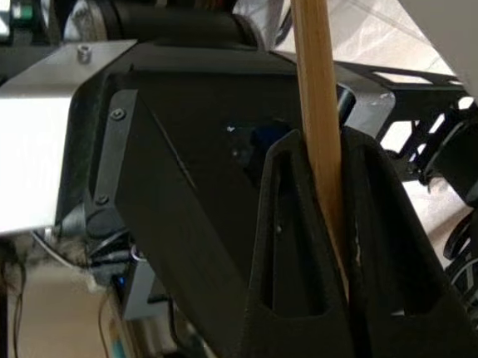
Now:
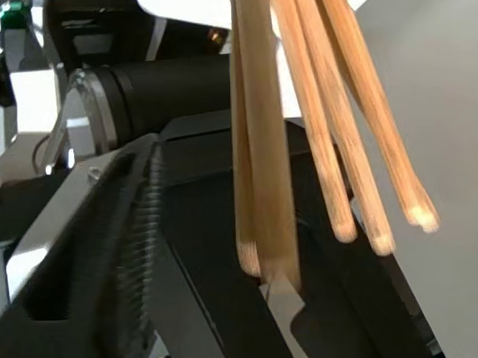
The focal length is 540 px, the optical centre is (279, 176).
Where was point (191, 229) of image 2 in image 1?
[172, 106]
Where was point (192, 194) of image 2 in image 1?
[175, 82]
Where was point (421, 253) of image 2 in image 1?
out of view
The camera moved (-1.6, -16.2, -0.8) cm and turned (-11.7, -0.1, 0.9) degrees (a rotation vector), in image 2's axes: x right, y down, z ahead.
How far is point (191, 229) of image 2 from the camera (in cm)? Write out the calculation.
Match in image 1: (172, 106)
Lens distortion: small
Corrected for the turn = (172, 106) rotated by (11.7, 0.1, -0.9) degrees = (166, -9)
Shift in y = -9 - 229 = -238 px
Pixels from centre = -9 - 176 = -185 px
Depth = (focal length × move down - pixels from centre × move ahead) / shift = (540 × (-16.2) - (-185) × (-0.8)) / (-238) = (-8748 - 148) / (-238) = -8896 / (-238) = 37.4 cm
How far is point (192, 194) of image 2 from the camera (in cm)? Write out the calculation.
Match in image 1: (175, 82)
Lens distortion: small
Corrected for the turn = (175, 82) rotated by (11.7, 0.1, -0.9) degrees = (167, -36)
Shift in y = -36 - 194 = -230 px
Pixels from centre = -36 - 176 = -212 px
Depth = (focal length × move down - pixels from centre × move ahead) / shift = (540 × (-16.2) - (-212) × (-0.8)) / (-230) = (-8748 - 169.6) / (-230) = -8917.6 / (-230) = 38.8 cm
